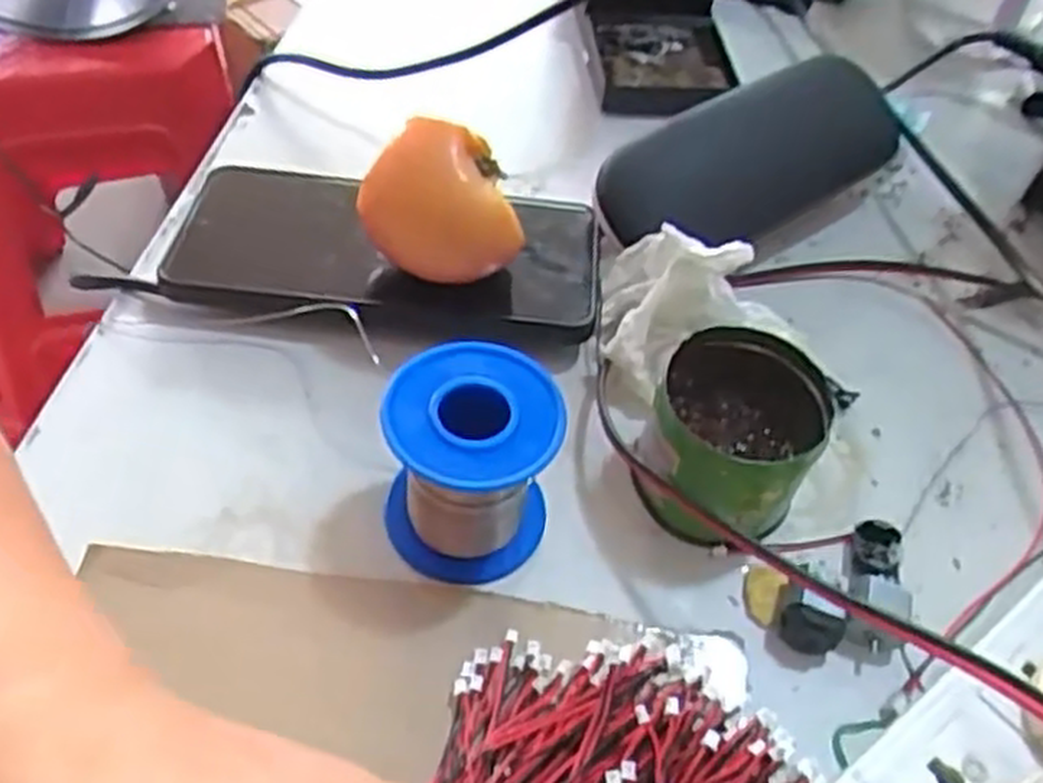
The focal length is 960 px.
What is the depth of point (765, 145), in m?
0.392
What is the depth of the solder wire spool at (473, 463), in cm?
30.8
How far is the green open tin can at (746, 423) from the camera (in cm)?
32.6
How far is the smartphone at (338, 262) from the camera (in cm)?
38.0
